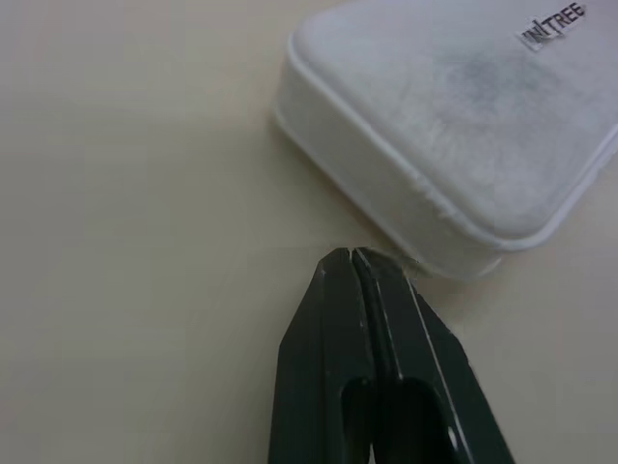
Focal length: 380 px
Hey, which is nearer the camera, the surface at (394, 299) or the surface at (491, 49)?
the surface at (394, 299)

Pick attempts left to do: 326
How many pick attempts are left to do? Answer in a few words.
326 pick attempts

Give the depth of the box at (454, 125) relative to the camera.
around 8.8 cm

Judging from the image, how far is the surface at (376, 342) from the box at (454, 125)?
around 5.5 cm

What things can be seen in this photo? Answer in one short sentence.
A whitish case with rounded corners and a dark gripper are in view on a plain pale surface.

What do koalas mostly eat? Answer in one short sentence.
Koalas mostly eat eucalyptus leaves.

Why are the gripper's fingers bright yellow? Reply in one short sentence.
The gripper's fingers aren't bright yellow; they are dark, close to black.

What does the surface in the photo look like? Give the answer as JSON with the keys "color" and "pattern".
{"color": "beige", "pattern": "plain"}

